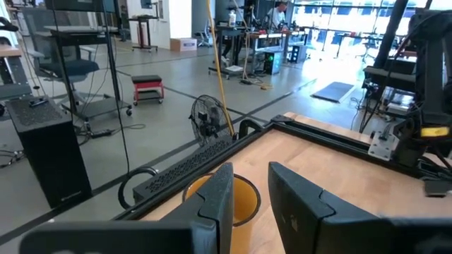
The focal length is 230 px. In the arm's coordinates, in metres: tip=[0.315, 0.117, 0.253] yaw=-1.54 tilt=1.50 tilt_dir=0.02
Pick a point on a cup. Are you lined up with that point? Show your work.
Cup: pixel (240, 197)
Where the gripper would land if lowered straight down: below the picture
Gap right in the picture ≈ 0.026 m
Gap up in the picture ≈ 0.205 m
Picture right, in the arm's axes = (cos(yaw), sin(yaw)) = (cos(-1.54), sin(-1.54)) = (0.031, -1.000)
Picture up, in the arm's axes = (-sin(yaw), cos(yaw)) = (1.000, 0.031)
Move = gap right × picture right + gap up × picture up = 0.026 × (0.031, -1.000) + 0.205 × (1.000, 0.031) = (0.206, -0.020) m
New position = tip + move = (0.315, 0.117) + (0.206, -0.020) = (0.521, 0.097) m
Length of the move = √(0.206² + (-0.020)²) = 0.207 m
Lined up (within 0.02 m)? 0.207 ≥ 0.02, so no
